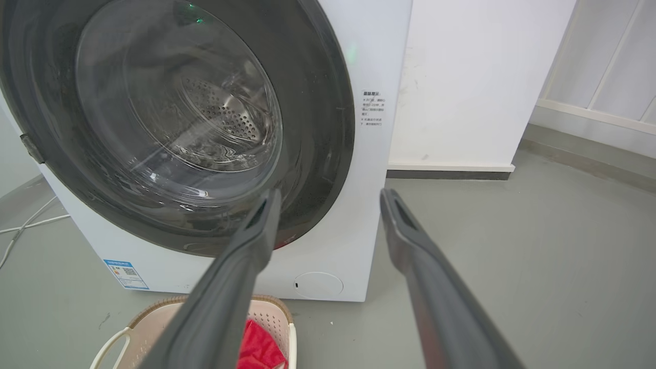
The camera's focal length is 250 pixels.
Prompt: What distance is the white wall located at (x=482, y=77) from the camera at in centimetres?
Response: Along the camera's viewing axis, the white wall located at (x=482, y=77) is 84.8 cm out.

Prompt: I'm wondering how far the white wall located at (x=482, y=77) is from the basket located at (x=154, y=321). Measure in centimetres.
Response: The straight-line distance between the basket located at (x=154, y=321) and the white wall located at (x=482, y=77) is 112.6 cm.

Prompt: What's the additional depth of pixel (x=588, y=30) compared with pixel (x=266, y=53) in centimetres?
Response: How much farther pixel (x=588, y=30) is than pixel (x=266, y=53) from the camera: 72.5 cm.

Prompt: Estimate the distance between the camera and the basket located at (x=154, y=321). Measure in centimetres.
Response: From the lens, the basket located at (x=154, y=321) is about 47.5 cm away.

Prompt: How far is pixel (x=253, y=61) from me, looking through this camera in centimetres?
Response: The depth of pixel (x=253, y=61) is 33.2 cm.

